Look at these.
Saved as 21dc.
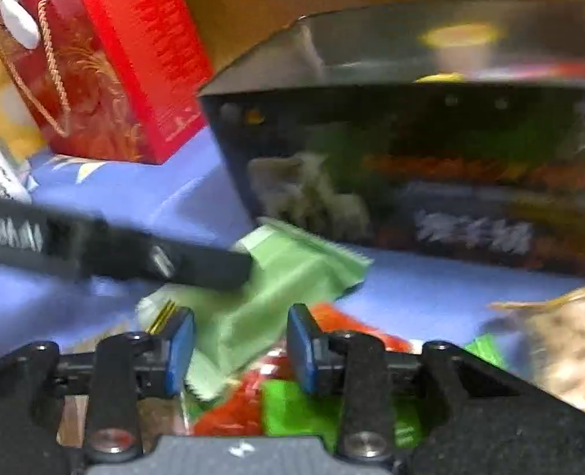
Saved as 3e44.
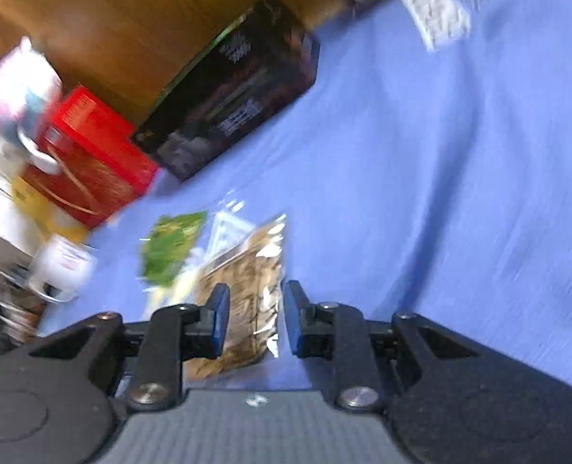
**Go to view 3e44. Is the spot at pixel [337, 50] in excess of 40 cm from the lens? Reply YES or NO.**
NO

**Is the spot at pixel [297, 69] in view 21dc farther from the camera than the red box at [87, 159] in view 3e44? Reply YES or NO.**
NO

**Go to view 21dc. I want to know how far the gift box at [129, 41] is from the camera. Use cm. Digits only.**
28.7

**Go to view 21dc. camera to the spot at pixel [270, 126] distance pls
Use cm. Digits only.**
18.0

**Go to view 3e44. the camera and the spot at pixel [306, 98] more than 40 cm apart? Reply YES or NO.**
NO

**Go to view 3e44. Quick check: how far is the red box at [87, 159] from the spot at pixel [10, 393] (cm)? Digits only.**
50.6

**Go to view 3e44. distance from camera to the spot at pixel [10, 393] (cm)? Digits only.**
4.5

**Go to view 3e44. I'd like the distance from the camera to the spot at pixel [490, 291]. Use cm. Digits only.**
9.4

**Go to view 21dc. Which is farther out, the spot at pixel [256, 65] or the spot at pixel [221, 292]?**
spot at pixel [256, 65]

